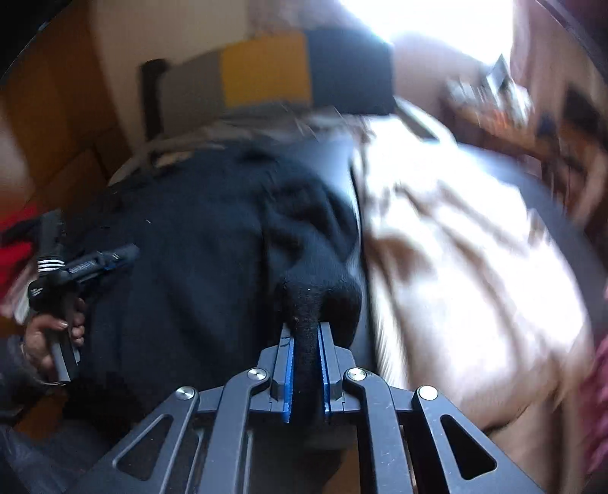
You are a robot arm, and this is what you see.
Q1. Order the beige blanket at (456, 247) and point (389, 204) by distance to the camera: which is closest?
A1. The beige blanket at (456, 247).

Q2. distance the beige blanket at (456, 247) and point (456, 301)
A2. 0.08 meters.

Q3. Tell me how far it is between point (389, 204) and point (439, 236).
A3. 0.07 meters.

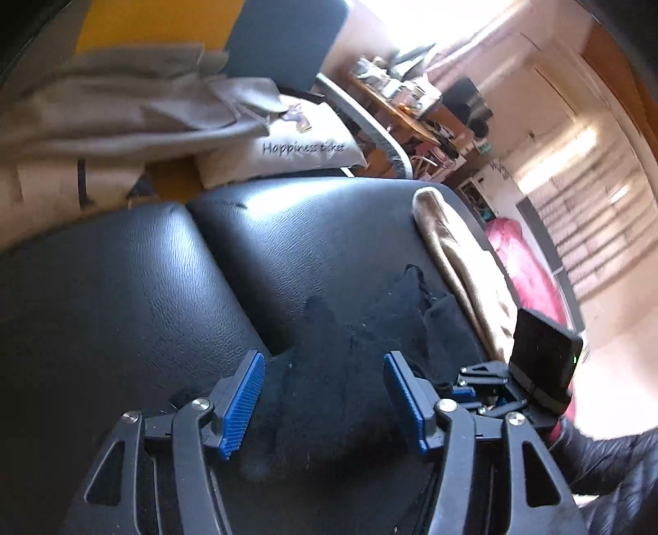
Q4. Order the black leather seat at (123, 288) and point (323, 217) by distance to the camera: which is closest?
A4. The black leather seat at (123, 288).

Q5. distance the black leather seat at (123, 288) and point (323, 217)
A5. 0.20 meters.

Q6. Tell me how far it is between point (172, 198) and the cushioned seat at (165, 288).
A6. 0.32 meters.

